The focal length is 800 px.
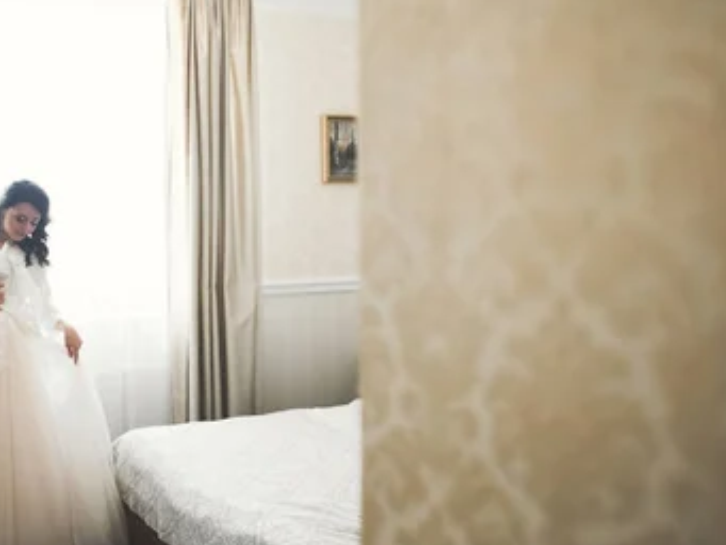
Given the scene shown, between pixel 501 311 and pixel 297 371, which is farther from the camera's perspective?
pixel 297 371

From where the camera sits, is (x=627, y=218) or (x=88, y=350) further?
(x=88, y=350)

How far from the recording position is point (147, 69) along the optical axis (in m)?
4.06

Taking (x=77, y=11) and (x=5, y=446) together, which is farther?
(x=77, y=11)

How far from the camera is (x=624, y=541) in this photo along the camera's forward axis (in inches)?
27.3

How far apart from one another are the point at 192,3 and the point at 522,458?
3.80m

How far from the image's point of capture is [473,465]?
2.72 feet

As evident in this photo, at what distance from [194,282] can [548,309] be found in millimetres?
3519

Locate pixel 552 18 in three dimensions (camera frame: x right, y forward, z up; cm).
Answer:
(17, 73, 23)

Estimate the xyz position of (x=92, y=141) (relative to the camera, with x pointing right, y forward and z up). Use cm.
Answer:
(-137, 388, 66)

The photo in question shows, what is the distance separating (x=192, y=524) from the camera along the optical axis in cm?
256

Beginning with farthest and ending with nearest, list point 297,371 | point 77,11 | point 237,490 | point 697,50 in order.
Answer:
point 297,371 > point 77,11 > point 237,490 > point 697,50

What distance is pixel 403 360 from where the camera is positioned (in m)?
0.91

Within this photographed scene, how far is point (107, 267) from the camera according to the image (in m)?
3.97

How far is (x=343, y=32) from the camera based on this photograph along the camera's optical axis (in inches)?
190

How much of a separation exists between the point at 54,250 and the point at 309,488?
6.40ft

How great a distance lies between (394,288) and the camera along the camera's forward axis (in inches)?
36.3

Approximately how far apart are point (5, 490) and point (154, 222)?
1.63 metres

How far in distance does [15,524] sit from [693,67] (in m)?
2.99

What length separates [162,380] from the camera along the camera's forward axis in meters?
4.20

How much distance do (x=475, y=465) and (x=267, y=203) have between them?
3930mm

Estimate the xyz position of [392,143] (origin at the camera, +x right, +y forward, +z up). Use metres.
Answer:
(0.03, 0.92, 0.15)

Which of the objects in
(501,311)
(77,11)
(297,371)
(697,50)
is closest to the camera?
(697,50)
